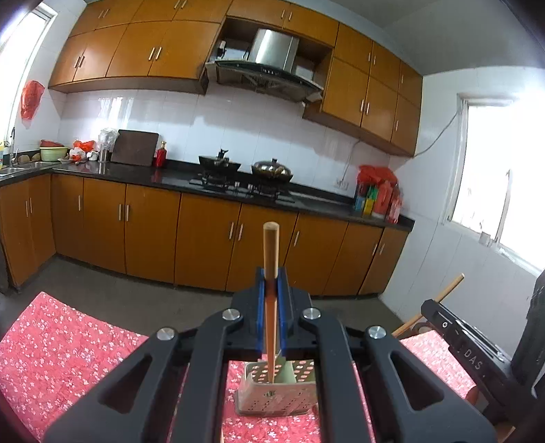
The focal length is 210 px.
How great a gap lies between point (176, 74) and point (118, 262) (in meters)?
1.366

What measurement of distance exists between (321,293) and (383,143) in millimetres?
1468

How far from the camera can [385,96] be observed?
143.2 cm

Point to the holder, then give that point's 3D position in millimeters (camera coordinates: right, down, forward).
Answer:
(277, 390), at (6, 205, 198)

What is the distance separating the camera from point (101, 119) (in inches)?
50.91

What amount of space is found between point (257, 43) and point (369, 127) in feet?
3.667

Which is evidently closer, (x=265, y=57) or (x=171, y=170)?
(x=265, y=57)

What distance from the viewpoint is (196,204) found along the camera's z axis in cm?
120.7

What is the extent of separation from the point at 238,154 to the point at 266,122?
36.7 centimetres

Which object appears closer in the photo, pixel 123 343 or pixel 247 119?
pixel 123 343

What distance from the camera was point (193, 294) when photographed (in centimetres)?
137.9

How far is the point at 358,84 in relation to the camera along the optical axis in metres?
1.358

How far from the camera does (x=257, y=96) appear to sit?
5.191 ft

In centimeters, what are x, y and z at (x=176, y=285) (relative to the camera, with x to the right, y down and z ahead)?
(-70.8, 47.3, 140.2)

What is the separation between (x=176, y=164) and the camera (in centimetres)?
157.6

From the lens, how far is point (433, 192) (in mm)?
1455

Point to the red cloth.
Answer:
[65,358]

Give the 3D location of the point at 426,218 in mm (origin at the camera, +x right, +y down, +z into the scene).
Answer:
(1350, -26, 1506)

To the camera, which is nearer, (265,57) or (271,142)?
(265,57)
